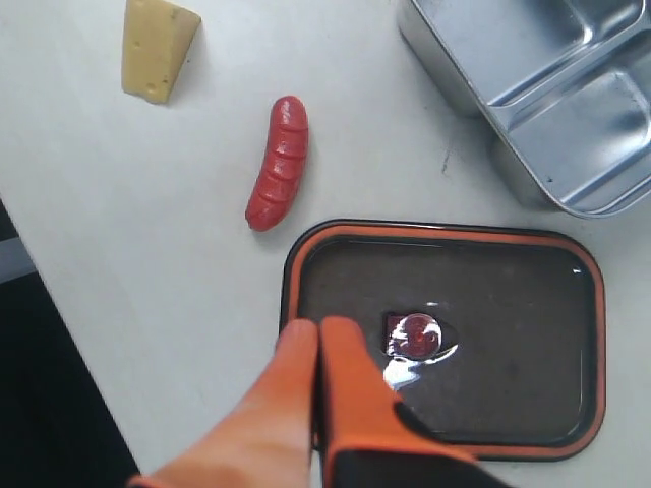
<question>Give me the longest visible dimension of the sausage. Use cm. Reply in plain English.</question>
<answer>Roughly 9.3 cm at its longest.</answer>
